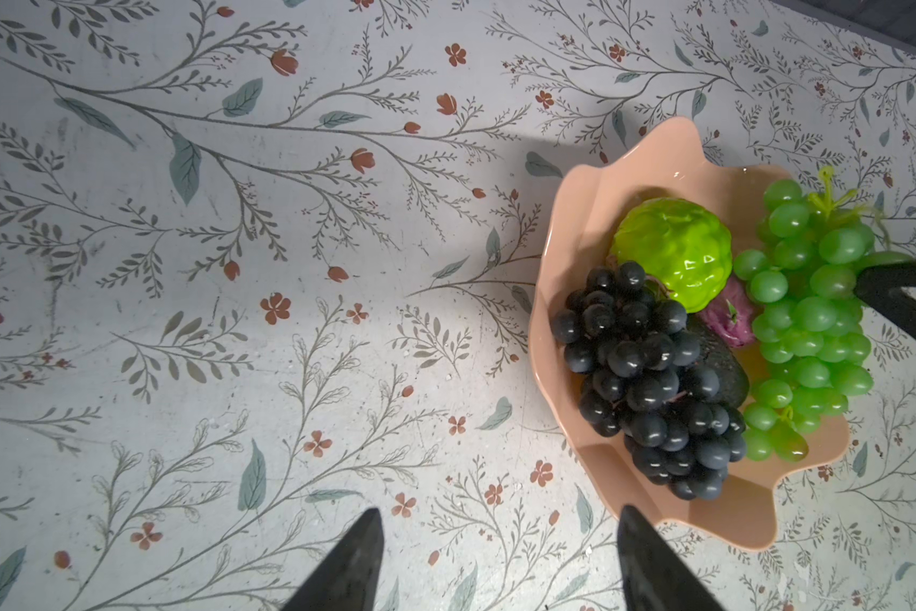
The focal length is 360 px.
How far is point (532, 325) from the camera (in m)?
0.190
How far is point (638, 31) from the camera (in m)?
0.327
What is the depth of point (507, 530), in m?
0.239
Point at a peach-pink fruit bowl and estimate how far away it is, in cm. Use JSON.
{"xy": [664, 168], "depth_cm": 25.3}
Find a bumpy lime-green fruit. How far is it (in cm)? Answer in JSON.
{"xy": [671, 235], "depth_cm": 21.8}
